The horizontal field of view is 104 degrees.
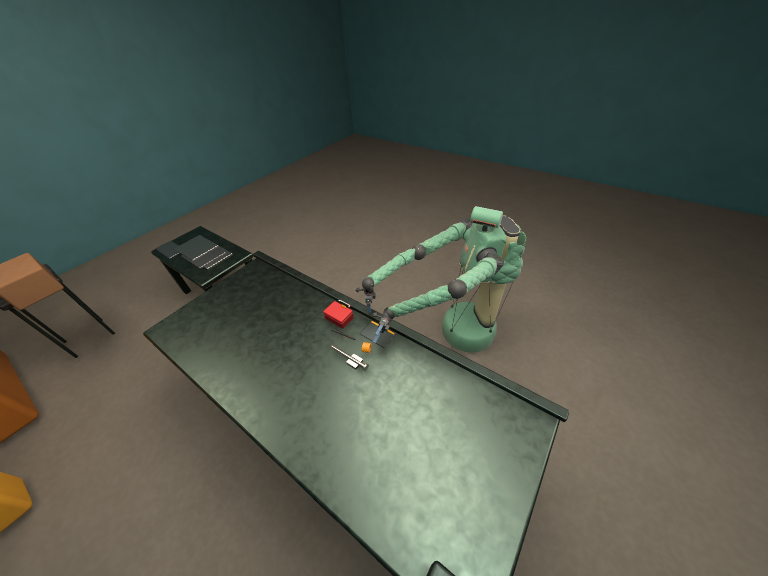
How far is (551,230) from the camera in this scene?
4.392m

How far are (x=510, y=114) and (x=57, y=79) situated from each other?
253.58 inches

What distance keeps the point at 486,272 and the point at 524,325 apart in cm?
155.3

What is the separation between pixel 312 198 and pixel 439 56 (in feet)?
11.616

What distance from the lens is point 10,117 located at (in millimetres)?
3356

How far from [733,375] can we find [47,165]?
7.663 meters

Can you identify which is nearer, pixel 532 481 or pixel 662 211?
pixel 532 481

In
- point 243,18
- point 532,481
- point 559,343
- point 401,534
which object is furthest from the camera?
point 243,18

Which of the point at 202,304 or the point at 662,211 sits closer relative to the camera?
the point at 202,304

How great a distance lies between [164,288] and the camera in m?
3.888

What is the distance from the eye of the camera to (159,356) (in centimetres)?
314.2

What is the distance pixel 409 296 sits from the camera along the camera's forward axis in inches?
141.15

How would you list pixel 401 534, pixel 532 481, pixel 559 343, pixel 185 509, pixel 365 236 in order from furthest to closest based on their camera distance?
pixel 365 236 → pixel 559 343 → pixel 185 509 → pixel 532 481 → pixel 401 534

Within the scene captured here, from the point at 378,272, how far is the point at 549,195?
171.91 inches

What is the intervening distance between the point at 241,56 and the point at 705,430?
7426 mm

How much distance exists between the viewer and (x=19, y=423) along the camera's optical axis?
261.0 centimetres

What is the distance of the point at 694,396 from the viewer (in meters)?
2.590

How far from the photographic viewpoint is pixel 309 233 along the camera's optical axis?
4628 millimetres

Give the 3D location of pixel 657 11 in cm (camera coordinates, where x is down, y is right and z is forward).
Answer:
(-352.5, 348.7, 386.3)

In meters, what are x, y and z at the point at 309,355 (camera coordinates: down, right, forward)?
(0.459, -0.507, 2.062)

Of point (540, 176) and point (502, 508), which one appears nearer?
point (502, 508)

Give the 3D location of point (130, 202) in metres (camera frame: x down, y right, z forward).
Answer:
(-1.278, -3.788, 4.529)

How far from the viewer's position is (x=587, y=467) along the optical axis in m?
2.252
